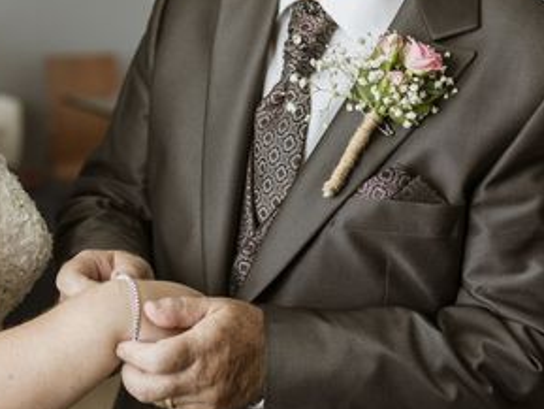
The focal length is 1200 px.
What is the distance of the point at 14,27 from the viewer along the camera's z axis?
5.70 m

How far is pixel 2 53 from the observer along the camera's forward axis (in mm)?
5677

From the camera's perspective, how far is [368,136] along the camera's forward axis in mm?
1668

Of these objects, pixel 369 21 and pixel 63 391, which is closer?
pixel 63 391

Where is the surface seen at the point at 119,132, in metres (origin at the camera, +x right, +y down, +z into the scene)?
(-0.26, -0.12, 2.02)

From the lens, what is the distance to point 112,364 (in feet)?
4.77

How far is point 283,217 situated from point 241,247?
0.12 m

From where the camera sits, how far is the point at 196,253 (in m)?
1.81

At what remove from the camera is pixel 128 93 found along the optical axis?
6.64 feet

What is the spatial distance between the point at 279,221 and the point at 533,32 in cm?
44

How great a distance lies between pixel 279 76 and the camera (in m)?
1.85

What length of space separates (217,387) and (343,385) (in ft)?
0.57

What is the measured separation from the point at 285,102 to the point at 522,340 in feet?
1.60

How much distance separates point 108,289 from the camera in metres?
1.49

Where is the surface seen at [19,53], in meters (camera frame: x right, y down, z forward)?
(-1.23, -0.74, 5.77)

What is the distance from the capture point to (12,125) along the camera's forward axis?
17.4 feet

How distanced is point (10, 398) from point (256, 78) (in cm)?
67

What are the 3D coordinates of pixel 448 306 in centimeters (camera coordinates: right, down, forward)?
(24, 14, 168)

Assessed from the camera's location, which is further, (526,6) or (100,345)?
(526,6)

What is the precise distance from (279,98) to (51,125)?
4214 millimetres
